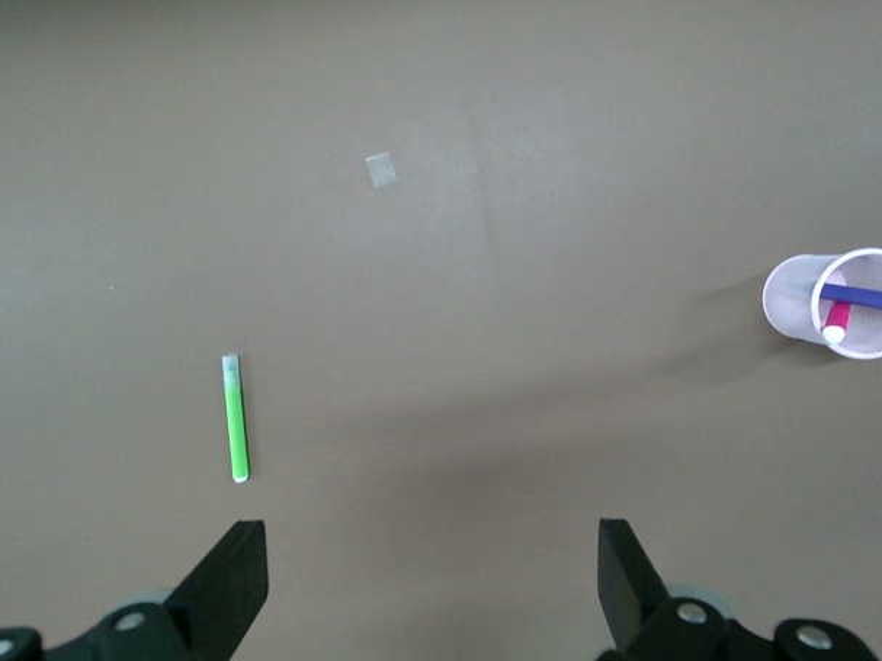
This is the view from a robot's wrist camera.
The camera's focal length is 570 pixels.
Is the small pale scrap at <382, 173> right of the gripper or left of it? left
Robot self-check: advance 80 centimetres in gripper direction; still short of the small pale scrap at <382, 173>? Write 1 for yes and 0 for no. 0
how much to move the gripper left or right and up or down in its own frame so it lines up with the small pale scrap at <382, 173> 7.3 centimetres left / 16.7 centimetres up
